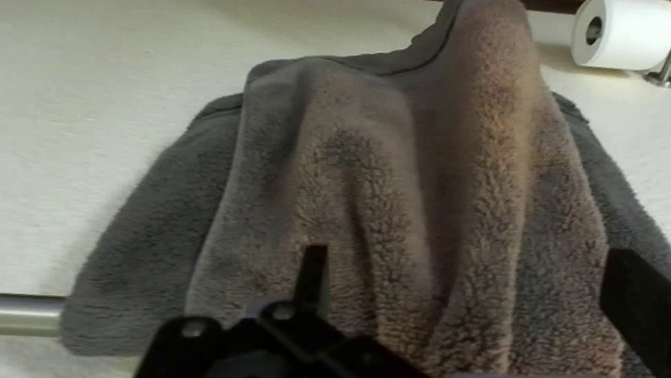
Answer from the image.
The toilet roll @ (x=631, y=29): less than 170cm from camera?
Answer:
yes
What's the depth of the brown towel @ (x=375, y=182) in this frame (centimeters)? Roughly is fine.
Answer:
Around 25cm.
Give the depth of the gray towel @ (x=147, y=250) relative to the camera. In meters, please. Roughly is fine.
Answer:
Maybe 0.26m.
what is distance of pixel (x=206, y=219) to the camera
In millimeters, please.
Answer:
Approximately 285mm.
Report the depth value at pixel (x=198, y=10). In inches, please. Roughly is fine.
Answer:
Roughly 38in from the viewpoint.
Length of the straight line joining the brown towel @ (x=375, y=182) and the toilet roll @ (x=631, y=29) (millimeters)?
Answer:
It's about 731mm.
